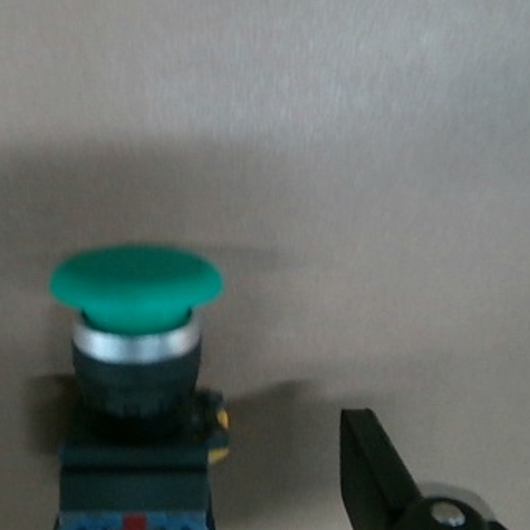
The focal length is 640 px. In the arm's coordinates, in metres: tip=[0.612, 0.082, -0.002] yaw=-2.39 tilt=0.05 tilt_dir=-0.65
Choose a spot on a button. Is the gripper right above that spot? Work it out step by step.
Button: pixel (136, 411)
Spot straight below the gripper: (152, 423)
Error right in the image ≈ -0.001 m
Error up in the image ≈ 0.013 m
Image right, in the arm's axes = (cos(yaw), sin(yaw)) = (cos(-2.39), sin(-2.39)) = (-0.731, -0.683)
Image up, in the arm's axes = (-sin(yaw), cos(yaw)) = (0.683, -0.731)
Move = error right × image right + error up × image up = -0.001 × (-0.731, -0.683) + 0.013 × (0.683, -0.731) = (0.010, -0.009) m
Target = tip + move = (0.612, 0.082) + (0.010, -0.009) = (0.622, 0.073) m
Length of the move = √(0.010² + (-0.009)²) = 0.013 m
Lined up (within 0.02 m)? 0.013 < 0.02, so yes
